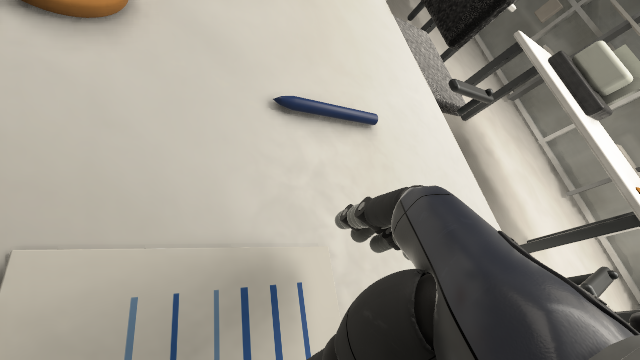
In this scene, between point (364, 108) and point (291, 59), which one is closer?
point (291, 59)

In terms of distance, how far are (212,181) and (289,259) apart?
3.57 inches

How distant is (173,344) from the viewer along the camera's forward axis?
0.580ft

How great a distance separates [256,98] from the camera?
0.310 metres

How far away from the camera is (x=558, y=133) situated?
3.459 meters

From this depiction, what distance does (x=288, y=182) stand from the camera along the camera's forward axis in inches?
11.16

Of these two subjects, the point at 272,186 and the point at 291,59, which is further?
the point at 291,59

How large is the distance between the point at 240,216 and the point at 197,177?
0.046 metres

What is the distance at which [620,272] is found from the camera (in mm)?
3059

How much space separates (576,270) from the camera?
2.514 m

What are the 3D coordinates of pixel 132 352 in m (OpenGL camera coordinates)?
(-0.106, -0.097, -0.165)

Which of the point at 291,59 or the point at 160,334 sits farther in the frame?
the point at 291,59

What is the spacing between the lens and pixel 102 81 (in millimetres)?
228

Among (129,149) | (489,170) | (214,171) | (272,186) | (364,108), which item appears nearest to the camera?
(129,149)

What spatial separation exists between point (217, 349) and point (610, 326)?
19.5 cm

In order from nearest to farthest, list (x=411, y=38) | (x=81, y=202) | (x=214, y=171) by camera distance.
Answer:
(x=81, y=202), (x=214, y=171), (x=411, y=38)

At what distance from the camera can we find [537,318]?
63mm

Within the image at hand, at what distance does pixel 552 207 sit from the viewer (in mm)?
2891

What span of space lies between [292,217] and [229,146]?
0.086 meters

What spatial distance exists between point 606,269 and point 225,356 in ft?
4.204

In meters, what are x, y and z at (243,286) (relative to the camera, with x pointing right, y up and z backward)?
(-0.056, -0.078, -0.214)

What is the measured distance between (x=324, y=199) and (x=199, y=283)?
142 millimetres

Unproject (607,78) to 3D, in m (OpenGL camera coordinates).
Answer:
(1.636, 0.578, -1.665)
